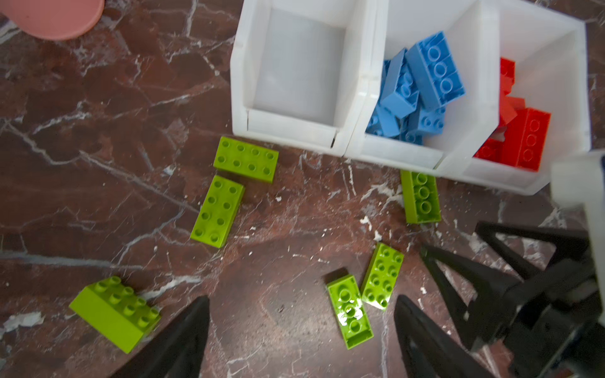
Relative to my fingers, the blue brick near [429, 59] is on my right.
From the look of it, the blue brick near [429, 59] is 21.0 cm from the camera.
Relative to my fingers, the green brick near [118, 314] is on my left.
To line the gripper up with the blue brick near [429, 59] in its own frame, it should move 13.0 cm right and 10.0 cm up.
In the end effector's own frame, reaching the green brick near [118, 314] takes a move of 15.9 cm left, 8.9 cm down and 6.1 cm forward.
